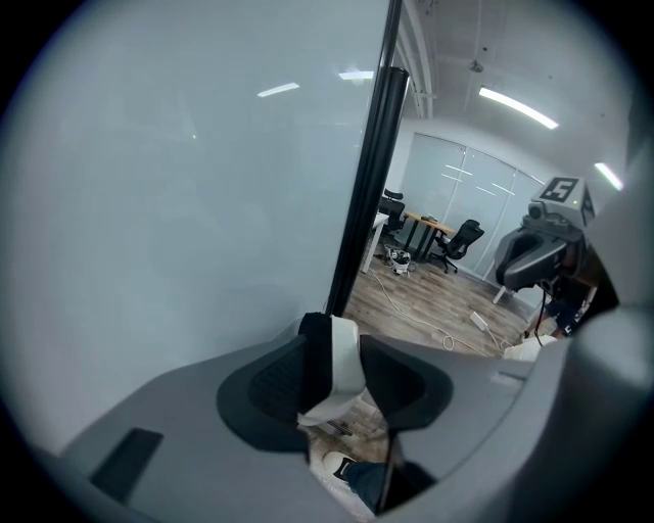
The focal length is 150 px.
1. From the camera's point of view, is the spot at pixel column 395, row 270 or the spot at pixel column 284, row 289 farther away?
The spot at pixel column 395, row 270
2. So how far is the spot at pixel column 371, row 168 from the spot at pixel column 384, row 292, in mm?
1802 millimetres
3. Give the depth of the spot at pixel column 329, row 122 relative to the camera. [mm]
62 millimetres
